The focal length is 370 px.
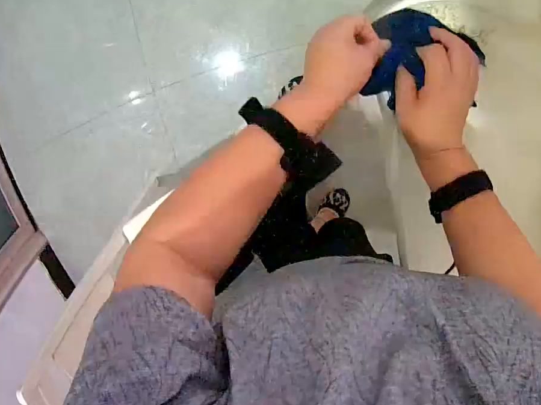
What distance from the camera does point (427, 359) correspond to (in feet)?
0.633

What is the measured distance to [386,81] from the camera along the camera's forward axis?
383 millimetres

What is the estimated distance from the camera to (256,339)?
22.4 cm

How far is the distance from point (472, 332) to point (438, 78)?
0.259 metres

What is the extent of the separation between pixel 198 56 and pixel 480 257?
3.420ft

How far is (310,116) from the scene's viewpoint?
13.25 inches

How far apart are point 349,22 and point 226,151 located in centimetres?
19.0

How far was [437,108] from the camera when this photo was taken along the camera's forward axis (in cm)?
34.6

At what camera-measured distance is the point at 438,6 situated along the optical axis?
0.357m

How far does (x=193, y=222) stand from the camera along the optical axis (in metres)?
0.298

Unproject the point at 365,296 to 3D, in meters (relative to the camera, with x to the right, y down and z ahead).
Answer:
(0.063, 0.064, 0.240)

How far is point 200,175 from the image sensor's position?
0.314m

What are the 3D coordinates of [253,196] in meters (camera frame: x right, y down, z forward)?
(-0.015, -0.005, 0.324)

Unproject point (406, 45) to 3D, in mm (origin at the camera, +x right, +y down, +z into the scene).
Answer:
(139, -178, 365)

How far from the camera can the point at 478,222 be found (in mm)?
316
